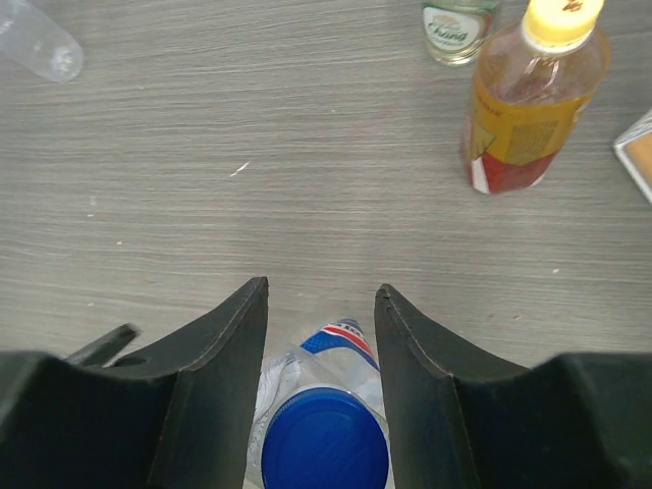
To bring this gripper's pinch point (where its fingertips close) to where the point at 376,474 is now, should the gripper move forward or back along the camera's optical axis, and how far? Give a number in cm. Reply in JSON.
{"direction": "back", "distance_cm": 5.2}

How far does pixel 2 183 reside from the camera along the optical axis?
1.632ft

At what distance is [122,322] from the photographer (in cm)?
41.7

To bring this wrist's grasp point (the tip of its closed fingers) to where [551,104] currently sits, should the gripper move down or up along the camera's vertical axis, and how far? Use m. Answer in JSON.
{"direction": "up", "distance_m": 0.093}

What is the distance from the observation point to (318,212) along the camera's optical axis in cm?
38.4

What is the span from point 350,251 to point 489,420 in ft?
1.047

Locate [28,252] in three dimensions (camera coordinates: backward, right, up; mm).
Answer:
(-467, -355, -10)

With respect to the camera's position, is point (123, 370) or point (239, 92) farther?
point (239, 92)

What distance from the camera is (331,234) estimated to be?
0.377m

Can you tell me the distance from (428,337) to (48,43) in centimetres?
56.6

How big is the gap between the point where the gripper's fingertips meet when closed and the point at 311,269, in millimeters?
227

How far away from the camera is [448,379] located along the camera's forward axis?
0.062 m

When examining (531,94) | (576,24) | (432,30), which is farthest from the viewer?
(432,30)

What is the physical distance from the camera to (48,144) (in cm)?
49.0

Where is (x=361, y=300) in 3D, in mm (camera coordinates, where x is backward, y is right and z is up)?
(-359, 30, -50)

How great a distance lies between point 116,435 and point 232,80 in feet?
1.455

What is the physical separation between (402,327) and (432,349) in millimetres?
16

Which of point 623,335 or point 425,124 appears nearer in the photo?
point 623,335

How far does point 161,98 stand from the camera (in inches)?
18.03

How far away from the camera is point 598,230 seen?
321mm

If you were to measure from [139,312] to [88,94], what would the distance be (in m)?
0.285

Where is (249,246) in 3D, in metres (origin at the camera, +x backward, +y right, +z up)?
(-0.396, -0.078, -0.002)

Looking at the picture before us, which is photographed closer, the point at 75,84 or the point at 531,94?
the point at 531,94

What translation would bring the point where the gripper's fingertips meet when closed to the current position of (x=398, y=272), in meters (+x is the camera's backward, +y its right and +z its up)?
(-0.205, 0.066, -0.007)

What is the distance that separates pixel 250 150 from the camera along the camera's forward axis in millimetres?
415

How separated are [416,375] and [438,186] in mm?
299

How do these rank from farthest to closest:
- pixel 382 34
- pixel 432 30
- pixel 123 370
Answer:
1. pixel 382 34
2. pixel 432 30
3. pixel 123 370
